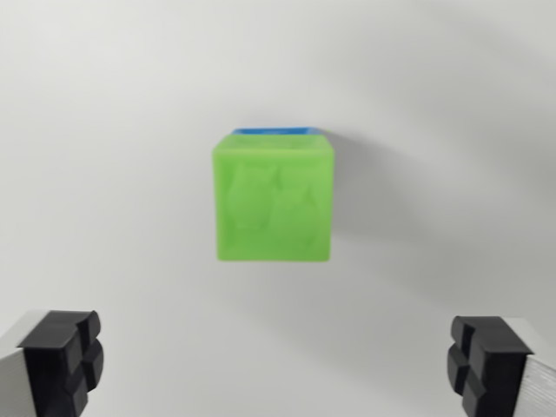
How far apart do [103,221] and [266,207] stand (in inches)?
6.43

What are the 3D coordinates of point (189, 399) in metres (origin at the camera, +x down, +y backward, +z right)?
(0.152, -0.354, -0.076)

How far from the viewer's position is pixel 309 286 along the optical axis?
1.073 feet

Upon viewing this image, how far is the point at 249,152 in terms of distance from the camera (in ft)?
0.64

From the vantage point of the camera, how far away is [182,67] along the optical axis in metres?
0.28

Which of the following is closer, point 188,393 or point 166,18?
point 166,18

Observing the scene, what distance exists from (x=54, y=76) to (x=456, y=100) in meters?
0.26

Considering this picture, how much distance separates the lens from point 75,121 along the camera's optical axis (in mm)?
293

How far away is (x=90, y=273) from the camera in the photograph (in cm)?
32.3

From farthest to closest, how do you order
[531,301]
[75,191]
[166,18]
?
[531,301] > [75,191] > [166,18]

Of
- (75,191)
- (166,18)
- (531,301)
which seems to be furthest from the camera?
(531,301)

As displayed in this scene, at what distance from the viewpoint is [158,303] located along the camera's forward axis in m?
0.33

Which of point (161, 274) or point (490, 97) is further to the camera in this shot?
point (161, 274)

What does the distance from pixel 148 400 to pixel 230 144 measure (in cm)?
24.7

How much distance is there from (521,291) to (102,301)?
311 millimetres

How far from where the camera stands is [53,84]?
0.938 feet

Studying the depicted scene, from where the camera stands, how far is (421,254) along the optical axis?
32.0 centimetres

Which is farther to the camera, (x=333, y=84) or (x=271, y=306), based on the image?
(x=271, y=306)

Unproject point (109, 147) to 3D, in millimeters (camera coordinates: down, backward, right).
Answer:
(-42, -298, -118)

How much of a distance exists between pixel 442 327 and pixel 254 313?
0.472ft

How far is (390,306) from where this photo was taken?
33.2cm

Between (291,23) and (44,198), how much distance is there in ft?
0.67

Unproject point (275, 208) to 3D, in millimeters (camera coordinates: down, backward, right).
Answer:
(-1, -202, -4)
